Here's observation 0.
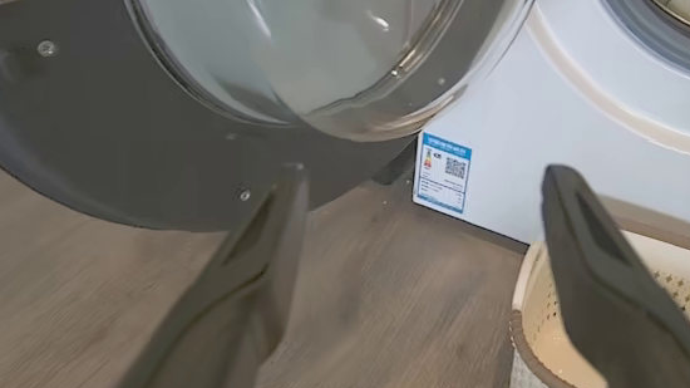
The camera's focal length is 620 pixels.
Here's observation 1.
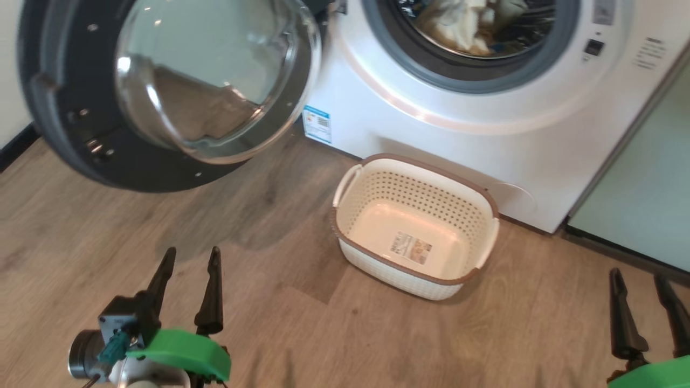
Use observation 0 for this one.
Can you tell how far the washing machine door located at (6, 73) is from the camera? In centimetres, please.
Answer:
29.3 centimeters
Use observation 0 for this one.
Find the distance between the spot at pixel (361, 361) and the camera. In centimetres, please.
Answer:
69.4 centimeters
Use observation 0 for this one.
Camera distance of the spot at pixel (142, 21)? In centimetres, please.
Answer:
31.8 centimeters
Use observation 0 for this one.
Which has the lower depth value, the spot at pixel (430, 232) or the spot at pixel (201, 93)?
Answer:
The spot at pixel (201, 93)
